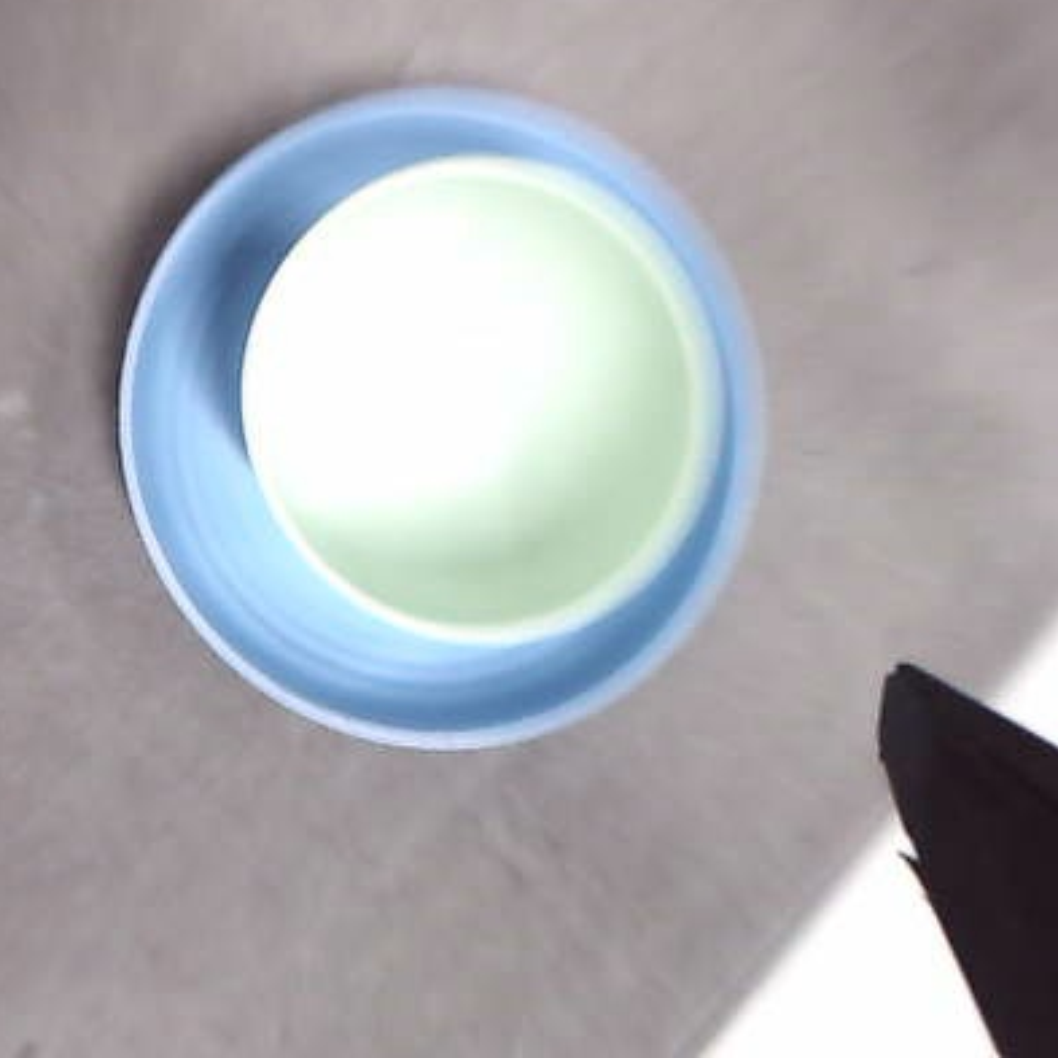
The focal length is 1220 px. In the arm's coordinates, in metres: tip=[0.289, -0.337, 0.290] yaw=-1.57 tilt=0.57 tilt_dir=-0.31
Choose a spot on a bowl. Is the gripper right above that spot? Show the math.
Bowl: pixel (483, 389)
Spot straight below the gripper: (280, 659)
Gap right in the picture ≈ 0.065 m
Gap up in the picture ≈ 0.086 m
Picture right, in the arm's axes = (cos(yaw), sin(yaw)) = (cos(-1.57), sin(-1.57)) = (0.001, -1.000)
Picture up, in the arm's axes = (-sin(yaw), cos(yaw)) = (1.000, 0.001)
Move = gap right × picture right + gap up × picture up = 0.065 × (0.001, -1.000) + 0.086 × (1.000, 0.001) = (0.086, -0.065) m
Target = tip + move = (0.289, -0.337) + (0.086, -0.065) = (0.375, -0.402) m
Distance to move = √(0.086² + (-0.065)²) = 0.108 m
Lined up (within 0.02 m)? 0.108 ≥ 0.02, so no
